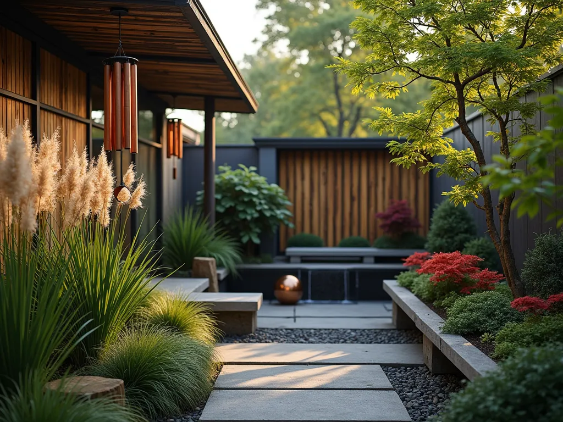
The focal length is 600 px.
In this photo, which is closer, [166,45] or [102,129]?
[166,45]

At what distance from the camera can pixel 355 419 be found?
12.2ft

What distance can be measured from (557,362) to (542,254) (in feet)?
7.87

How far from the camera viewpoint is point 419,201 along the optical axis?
37.0 feet

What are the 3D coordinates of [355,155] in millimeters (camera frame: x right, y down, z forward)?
(1408, -1063, 11344)

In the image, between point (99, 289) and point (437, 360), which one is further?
point (437, 360)

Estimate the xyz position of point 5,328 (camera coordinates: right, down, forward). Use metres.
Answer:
(-1.39, 0.59, 3.00)

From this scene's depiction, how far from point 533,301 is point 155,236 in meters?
6.23

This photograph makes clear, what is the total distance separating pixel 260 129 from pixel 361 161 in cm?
1549

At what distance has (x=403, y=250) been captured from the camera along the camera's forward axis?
10.3 m

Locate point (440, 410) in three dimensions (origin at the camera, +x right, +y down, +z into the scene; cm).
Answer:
(110, 137, 410)

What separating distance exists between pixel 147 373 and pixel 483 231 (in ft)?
17.4

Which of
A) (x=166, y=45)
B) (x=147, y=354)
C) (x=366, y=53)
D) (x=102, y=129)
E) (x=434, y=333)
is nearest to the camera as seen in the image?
(x=147, y=354)

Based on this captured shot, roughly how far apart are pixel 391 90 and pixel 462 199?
3.88 feet

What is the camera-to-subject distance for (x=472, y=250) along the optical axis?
712 centimetres

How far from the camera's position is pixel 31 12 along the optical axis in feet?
16.5

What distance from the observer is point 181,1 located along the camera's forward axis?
430 centimetres

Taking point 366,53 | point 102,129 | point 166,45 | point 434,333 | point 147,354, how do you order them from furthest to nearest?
point 366,53 → point 102,129 → point 166,45 → point 434,333 → point 147,354

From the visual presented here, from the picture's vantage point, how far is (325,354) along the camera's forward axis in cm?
564

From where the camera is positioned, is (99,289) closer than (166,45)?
Yes

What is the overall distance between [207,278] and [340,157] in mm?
4497

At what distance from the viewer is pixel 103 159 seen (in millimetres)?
4168

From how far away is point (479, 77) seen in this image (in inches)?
217
